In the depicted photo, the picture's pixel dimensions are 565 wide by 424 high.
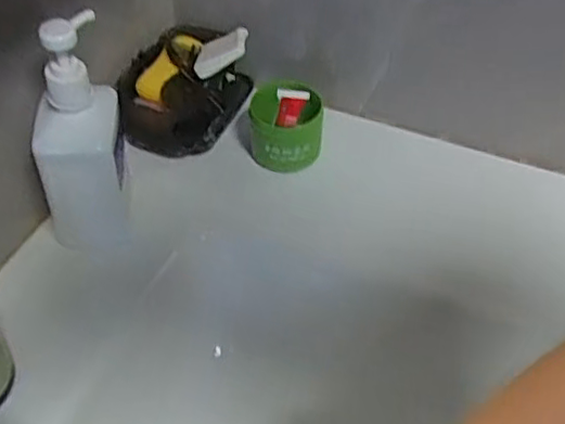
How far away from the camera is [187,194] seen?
63.2cm

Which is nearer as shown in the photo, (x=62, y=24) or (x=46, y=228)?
(x=62, y=24)

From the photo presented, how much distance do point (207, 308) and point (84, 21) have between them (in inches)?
10.46

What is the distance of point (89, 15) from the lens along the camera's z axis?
492mm

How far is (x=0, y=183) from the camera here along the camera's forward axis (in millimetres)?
571

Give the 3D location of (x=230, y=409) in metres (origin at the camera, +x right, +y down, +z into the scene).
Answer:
(-0.046, 0.176, 0.602)

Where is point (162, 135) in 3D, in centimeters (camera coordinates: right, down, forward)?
(-11.8, -7.5, 65.9)

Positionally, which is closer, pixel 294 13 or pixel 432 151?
pixel 432 151

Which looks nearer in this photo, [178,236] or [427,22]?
[178,236]

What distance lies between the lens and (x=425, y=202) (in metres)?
0.723

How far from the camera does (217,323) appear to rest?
0.605m

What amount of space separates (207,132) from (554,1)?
17.84 inches

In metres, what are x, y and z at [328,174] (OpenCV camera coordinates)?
(0.048, -0.040, 0.711)

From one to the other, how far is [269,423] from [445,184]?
12.04 inches

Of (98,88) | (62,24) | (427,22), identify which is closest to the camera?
(62,24)

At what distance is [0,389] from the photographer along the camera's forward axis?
495 mm

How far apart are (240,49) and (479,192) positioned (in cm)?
29.2

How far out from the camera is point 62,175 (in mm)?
525

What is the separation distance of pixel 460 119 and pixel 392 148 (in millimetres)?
205

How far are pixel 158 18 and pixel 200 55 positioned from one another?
0.062 m

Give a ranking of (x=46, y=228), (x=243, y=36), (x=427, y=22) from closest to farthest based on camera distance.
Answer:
1. (x=46, y=228)
2. (x=243, y=36)
3. (x=427, y=22)

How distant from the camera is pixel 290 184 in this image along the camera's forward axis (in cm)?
70.5

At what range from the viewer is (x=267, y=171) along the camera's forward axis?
68.8cm
